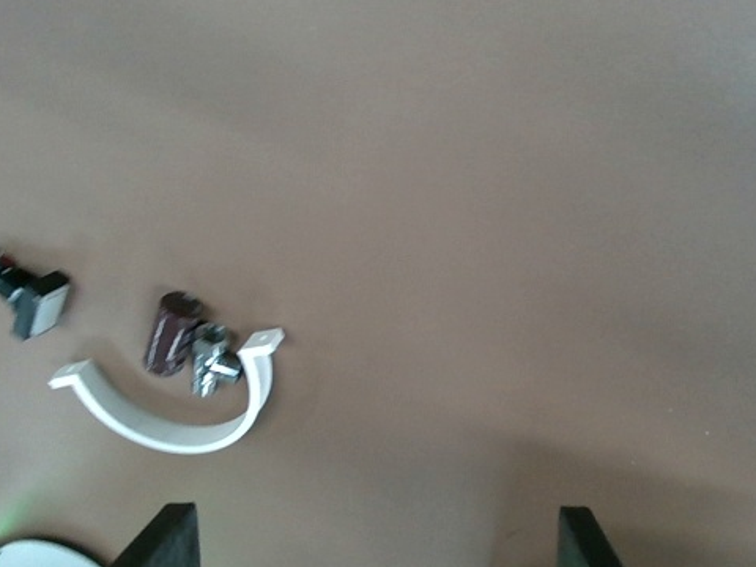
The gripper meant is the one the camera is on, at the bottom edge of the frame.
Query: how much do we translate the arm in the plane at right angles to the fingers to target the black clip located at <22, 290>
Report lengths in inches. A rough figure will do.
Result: left: 11 inches, up: 2 inches
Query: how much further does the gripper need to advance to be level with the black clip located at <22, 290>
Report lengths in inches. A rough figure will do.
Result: 11 inches
